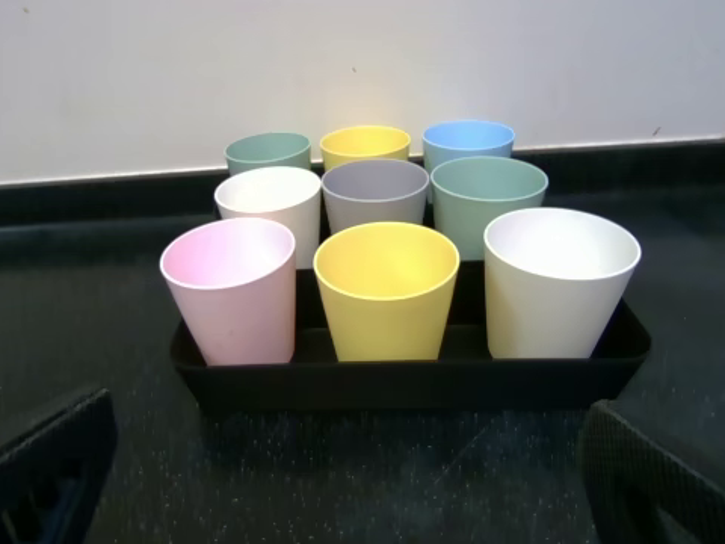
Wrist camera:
To line the yellow cup at (387, 263) up vertically with the white cup at (562, 257) in the picture, must the yellow cup at (387, 263) slide to the right?
[a] yes
[b] no
[a] yes
If the wrist camera were rolled a full turn about its viewing axis before the shot, which side of the white cup at (562, 257) would the pink cup at (230, 259) appear on, right or left?
[a] left
[b] right
[a] left
Which way would a fan aimed from the yellow cup at (387, 263) at the pink cup at (230, 259) push the air, right or left as seen by the camera?
[a] left
[b] right
[a] left
